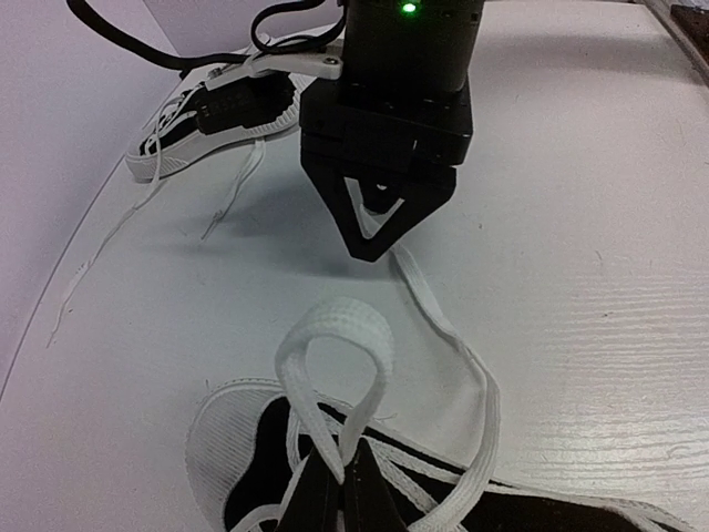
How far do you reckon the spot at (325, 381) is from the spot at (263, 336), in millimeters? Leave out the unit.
53
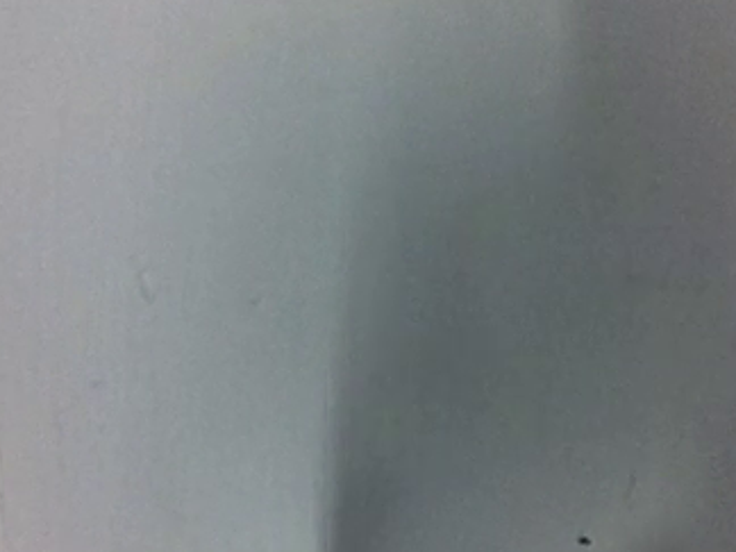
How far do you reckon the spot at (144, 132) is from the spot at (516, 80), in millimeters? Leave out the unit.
60
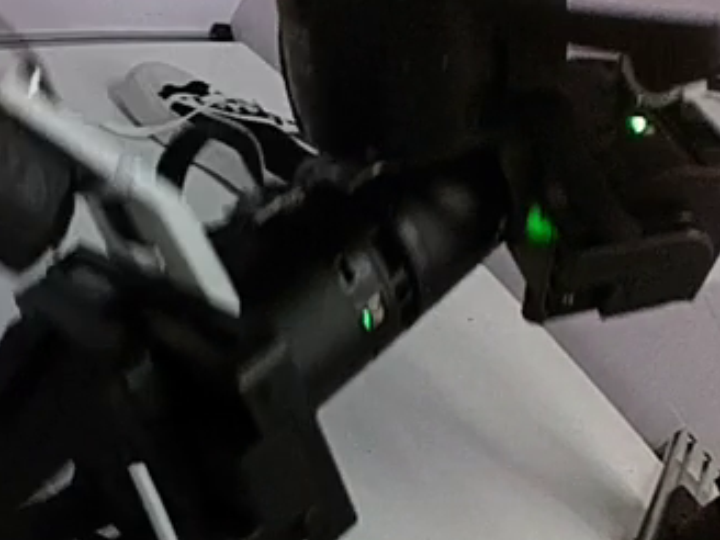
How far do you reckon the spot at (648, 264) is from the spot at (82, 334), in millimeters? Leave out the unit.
158
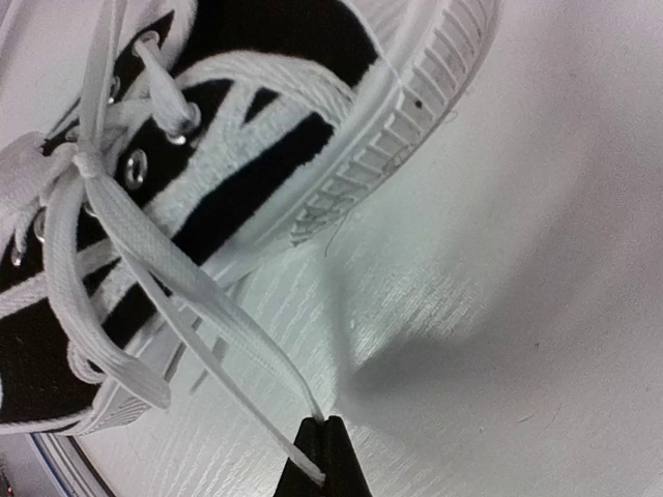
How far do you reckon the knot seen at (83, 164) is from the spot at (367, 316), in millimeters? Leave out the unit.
82
